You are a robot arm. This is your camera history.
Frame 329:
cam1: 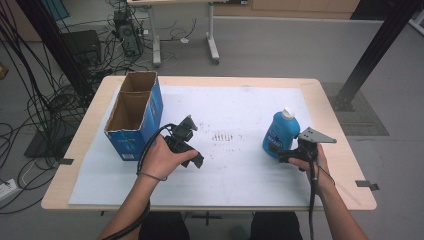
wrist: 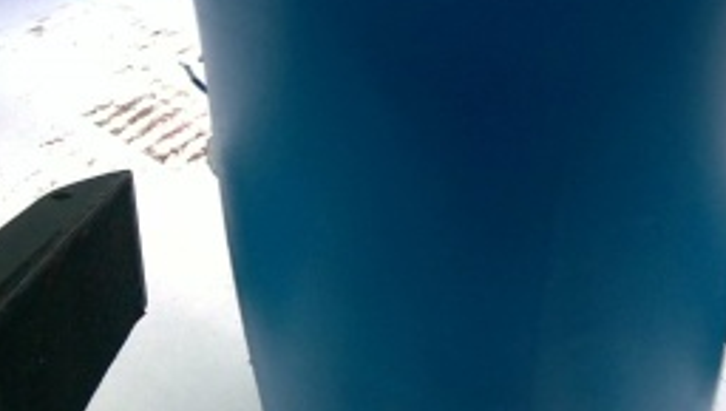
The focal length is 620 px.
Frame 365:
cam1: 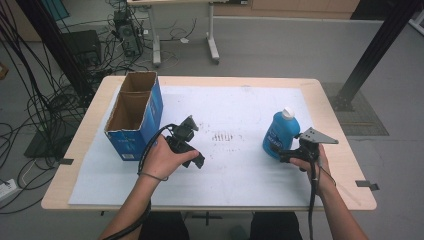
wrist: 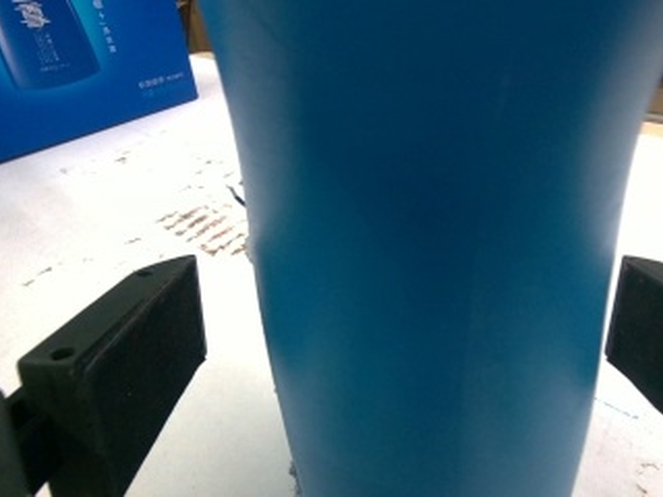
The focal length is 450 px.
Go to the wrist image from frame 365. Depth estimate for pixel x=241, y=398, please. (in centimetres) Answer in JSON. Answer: {"result_cm": 16.6}
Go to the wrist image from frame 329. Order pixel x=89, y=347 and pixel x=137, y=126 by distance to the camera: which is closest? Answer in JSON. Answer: {"result": "pixel x=89, y=347"}
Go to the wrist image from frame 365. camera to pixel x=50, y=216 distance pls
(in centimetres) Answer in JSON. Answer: {"result_cm": 29.7}
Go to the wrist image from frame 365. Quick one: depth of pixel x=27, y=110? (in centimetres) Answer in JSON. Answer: {"result_cm": 38.0}
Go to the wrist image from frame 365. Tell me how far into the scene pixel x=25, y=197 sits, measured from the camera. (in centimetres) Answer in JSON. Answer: {"result_cm": 32.4}
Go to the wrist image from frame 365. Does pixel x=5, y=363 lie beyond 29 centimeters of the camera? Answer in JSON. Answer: {"result": false}
